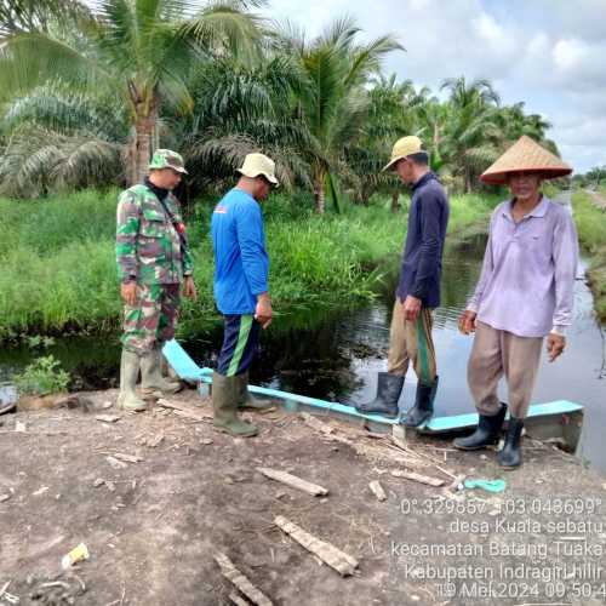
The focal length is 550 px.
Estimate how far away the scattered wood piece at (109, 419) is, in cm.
412.1
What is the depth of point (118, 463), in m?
3.412
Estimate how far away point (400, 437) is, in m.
3.869
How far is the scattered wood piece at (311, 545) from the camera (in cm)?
264.1
